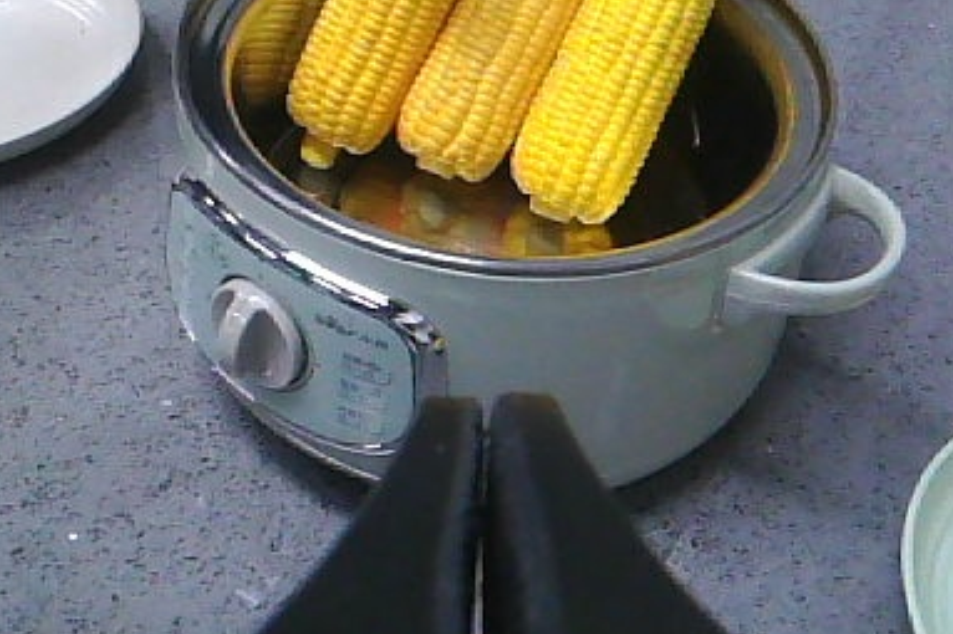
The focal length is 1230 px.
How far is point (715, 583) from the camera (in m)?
0.44
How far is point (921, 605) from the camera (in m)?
0.41
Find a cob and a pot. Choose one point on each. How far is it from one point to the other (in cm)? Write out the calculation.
Cob: pixel (598, 108), depth ≈ 47.0 cm
Pot: pixel (354, 292), depth ≈ 37.3 cm
Difference across the image ≈ 10.4 cm
Depth difference = 47.0 − 37.3 = 9.7 cm
Total distance = √(difference across the image² + depth difference²) = √(10.4² + 9.7²) = 14.2 cm
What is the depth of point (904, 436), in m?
0.49
